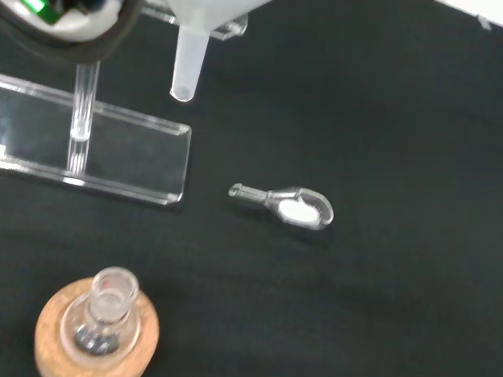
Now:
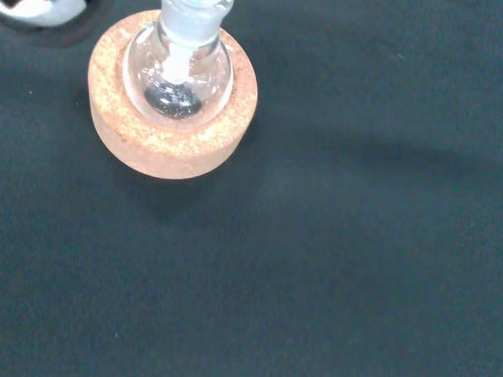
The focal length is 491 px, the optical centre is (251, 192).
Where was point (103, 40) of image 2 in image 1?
[49, 304]
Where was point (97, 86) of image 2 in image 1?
[41, 340]
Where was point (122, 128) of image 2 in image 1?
[57, 370]
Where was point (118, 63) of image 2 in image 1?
[57, 321]
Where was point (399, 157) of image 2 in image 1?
[268, 371]
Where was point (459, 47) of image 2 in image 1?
[315, 280]
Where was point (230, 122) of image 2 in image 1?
[136, 360]
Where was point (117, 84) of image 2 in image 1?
[56, 336]
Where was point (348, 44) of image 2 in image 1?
[232, 283]
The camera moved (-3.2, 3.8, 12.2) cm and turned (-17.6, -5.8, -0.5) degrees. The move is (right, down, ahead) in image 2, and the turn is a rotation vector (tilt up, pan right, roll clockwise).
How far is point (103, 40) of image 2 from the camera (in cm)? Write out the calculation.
Same point in image 1: (49, 304)
Lens distortion: small
With the camera's turn undone = (49, 304) rotated by (17.6, 5.8, 0.5) degrees = (108, 148)
Shift in y = 148 - 40 = 108 px
Pixels from centre = 148 - 192 = -44 px
Depth = (focal length · move down - pixels from centre · move ahead) / shift = (491 · 3.8 - (-44) · 12.2) / 108 = (1865.8 - (-536.8)) / 108 = 2402.6 / 108 = 22.2 cm
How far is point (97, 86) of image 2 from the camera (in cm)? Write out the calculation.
Same point in image 1: (41, 340)
Lens distortion: small
With the camera's turn undone = (41, 340) rotated by (17.6, 5.8, 0.5) degrees = (104, 181)
Shift in y = 181 - 86 = 95 px
Pixels from centre = 181 - 192 = -11 px
Depth = (focal length · move down - pixels from centre · move ahead) / shift = (491 · 3.8 - (-11) · 12.2) / 95 = (1865.8 - (-134.2)) / 95 = 2000 / 95 = 21.1 cm
